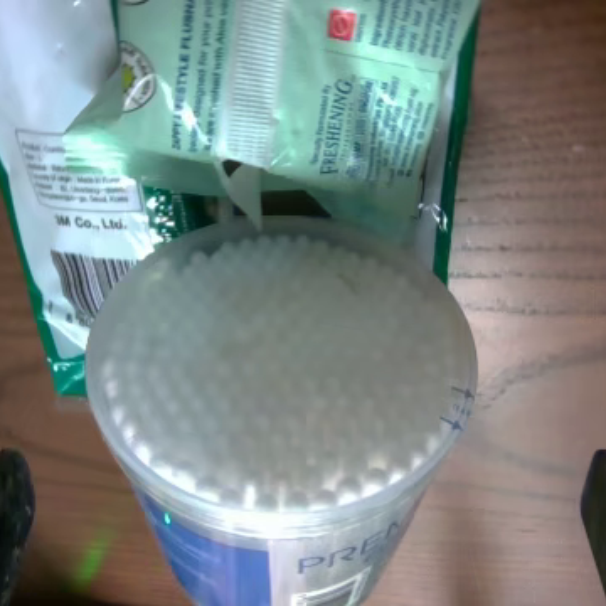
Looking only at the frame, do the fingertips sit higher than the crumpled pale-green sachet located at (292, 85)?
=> No
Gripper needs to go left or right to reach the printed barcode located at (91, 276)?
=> Left
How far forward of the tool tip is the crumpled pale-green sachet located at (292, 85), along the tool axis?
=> 4.8 cm
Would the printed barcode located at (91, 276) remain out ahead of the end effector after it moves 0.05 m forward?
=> Yes
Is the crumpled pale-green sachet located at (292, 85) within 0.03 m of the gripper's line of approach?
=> No
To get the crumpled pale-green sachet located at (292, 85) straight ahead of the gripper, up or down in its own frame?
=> Up
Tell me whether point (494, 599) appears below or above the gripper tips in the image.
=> Below
